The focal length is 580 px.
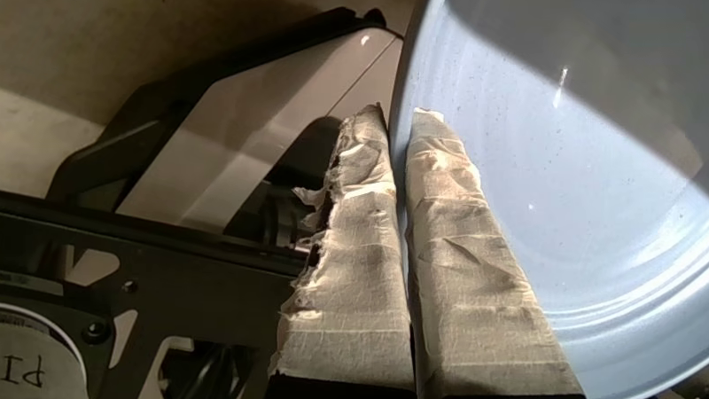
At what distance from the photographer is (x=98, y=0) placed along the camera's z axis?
596 millimetres

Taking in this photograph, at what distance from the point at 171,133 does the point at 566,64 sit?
1.202 feet

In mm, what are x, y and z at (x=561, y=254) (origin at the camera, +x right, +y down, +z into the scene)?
(69, 18, 194)

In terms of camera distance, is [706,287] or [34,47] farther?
[34,47]

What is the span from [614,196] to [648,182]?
0.049 feet

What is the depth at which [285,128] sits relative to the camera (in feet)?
1.596

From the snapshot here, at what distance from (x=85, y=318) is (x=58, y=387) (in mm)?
43

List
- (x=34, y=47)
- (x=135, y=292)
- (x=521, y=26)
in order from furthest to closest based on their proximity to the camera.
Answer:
(x=34, y=47) > (x=135, y=292) > (x=521, y=26)

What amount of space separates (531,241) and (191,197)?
348 mm

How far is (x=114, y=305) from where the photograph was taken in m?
0.264

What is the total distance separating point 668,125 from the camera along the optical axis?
0.194 meters

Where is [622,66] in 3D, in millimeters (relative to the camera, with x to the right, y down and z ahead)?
(83, -41, 177)

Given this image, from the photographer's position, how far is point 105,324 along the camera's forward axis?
251mm

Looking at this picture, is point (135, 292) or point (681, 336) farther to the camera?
point (135, 292)

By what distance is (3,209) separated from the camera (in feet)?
0.753

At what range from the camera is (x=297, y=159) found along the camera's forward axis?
508mm

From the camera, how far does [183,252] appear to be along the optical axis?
27.0 cm

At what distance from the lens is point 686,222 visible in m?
0.208

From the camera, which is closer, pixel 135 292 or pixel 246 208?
pixel 135 292

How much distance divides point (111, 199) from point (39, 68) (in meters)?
0.227

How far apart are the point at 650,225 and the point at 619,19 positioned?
0.078 metres

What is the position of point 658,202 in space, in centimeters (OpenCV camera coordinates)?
(10.8, 0.1, 20.4)

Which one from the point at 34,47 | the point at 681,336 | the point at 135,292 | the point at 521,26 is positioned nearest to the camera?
the point at 521,26
